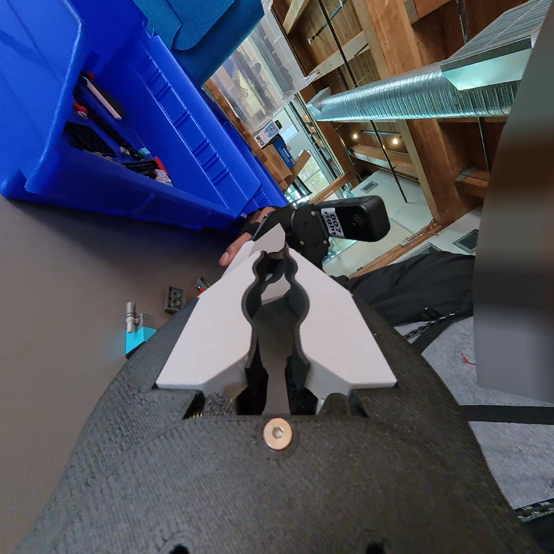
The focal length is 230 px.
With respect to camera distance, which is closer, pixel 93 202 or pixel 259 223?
pixel 93 202

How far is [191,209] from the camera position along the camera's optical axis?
0.22 meters

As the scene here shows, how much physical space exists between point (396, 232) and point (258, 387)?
17.207ft

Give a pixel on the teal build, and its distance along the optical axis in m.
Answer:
(138,326), 0.142 m

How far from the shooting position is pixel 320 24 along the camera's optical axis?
466.9cm

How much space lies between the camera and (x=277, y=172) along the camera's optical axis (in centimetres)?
155.5

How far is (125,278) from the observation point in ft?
0.55

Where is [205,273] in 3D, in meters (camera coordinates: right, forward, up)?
(-0.081, 0.265, 0.003)

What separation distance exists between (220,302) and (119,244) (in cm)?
13.9

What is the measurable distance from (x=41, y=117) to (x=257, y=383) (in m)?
0.23

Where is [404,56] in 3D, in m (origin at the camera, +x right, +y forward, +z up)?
(1.596, 2.900, 2.752)

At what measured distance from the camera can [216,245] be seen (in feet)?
1.10

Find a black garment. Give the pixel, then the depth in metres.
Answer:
(419, 284), 0.417 metres

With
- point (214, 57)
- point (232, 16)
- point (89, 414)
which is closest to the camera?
point (89, 414)

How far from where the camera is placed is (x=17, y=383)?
0.09 meters

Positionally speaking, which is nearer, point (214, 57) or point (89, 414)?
point (89, 414)

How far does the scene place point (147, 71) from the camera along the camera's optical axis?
1.013 ft

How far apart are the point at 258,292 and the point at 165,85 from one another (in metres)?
0.35

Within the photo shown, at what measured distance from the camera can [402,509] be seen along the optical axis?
0.04 meters
